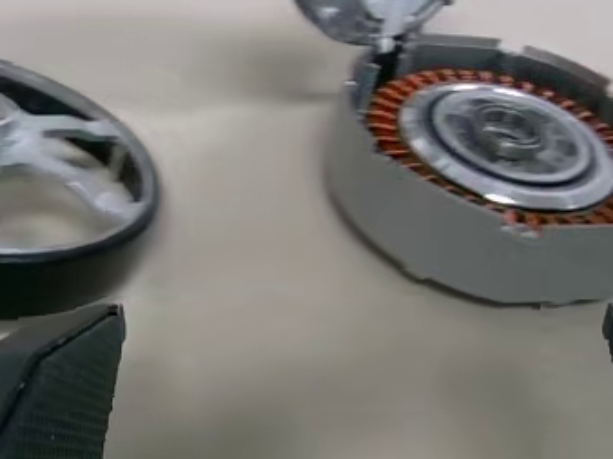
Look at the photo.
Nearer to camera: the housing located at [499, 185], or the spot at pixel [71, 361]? Pretty sure it's the spot at pixel [71, 361].
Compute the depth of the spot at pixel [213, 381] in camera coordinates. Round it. Roughly 6 inches from the viewpoint.
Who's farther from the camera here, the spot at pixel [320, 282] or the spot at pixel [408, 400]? Looks like the spot at pixel [320, 282].
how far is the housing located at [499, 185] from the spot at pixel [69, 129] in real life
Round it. I'd say 4 inches.
